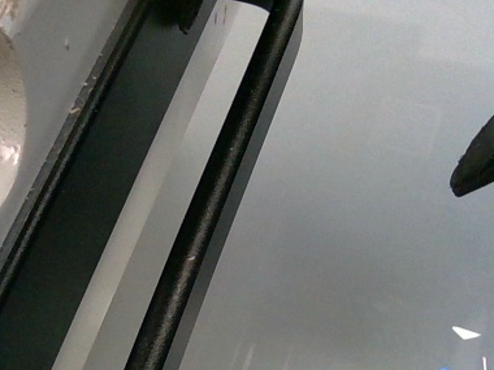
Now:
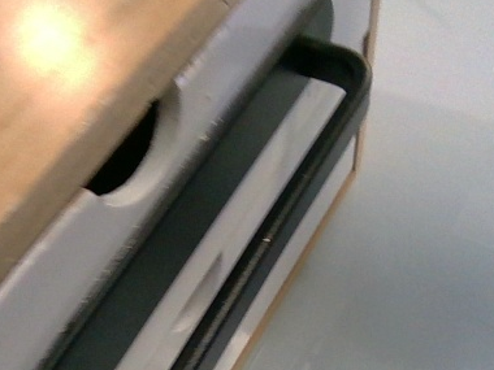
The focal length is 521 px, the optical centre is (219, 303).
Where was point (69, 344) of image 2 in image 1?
moved
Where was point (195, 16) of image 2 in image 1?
out of view
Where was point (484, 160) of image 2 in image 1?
[305, 49]
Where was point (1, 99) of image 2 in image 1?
out of view
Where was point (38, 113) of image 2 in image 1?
out of view
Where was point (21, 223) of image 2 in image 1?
out of view
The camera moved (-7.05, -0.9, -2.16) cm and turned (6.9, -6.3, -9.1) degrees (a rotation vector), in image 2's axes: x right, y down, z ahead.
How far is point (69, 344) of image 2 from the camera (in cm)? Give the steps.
Same point in image 1: it moved, so can't triangulate
Depth by eye ≈ 13.4 cm
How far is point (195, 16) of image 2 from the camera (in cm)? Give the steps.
Same point in image 1: out of view, so can't triangulate
Depth by eye ≈ 13.2 cm
